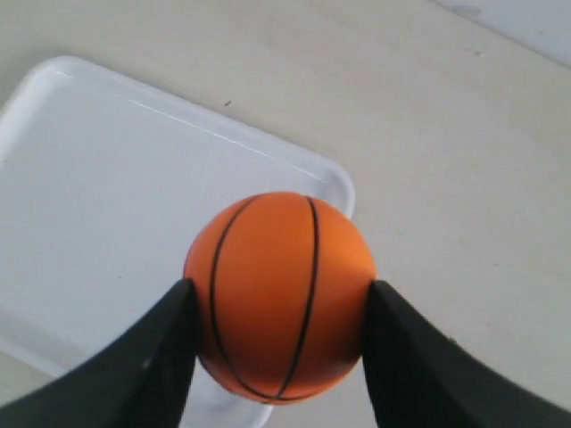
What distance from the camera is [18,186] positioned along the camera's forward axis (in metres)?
0.305

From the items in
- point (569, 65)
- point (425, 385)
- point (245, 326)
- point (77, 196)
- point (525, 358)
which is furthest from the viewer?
point (569, 65)

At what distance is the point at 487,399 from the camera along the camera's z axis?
67 mm

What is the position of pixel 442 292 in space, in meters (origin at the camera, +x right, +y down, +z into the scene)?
(0.104, 0.064, 0.290)

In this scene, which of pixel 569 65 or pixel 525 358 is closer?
pixel 525 358

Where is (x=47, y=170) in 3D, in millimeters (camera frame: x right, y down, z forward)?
(-165, -18, 309)

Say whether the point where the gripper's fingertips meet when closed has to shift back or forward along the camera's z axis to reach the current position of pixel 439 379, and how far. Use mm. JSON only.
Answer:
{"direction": "back", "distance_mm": 47}

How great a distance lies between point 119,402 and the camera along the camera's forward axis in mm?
64

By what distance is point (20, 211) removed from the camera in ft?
0.985

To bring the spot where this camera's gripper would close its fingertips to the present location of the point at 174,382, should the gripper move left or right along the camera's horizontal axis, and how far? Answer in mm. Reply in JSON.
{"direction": "left", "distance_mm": 22}

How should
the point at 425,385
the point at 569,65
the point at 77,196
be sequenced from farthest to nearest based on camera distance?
the point at 569,65, the point at 77,196, the point at 425,385

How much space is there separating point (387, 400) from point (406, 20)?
321mm

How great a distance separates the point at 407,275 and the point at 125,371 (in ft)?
0.805

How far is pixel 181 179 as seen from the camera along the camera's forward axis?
0.308m

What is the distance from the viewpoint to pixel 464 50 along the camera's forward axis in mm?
343

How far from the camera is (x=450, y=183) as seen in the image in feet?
1.023

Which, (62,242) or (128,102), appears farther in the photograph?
(128,102)

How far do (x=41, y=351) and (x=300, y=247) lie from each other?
9.52 inches

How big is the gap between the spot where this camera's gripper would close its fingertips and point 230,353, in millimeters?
20

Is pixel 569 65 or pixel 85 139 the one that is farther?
pixel 569 65

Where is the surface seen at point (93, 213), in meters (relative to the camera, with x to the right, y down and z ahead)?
(-0.130, 0.012, 0.300)

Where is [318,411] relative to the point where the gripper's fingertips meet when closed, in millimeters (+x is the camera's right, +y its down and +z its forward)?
(21, 99, 149)

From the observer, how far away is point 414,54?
1.120 ft

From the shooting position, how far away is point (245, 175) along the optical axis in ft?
1.015

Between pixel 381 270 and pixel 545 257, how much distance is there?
11.1 cm

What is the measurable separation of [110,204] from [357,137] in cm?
18.0

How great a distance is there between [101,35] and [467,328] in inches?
13.31
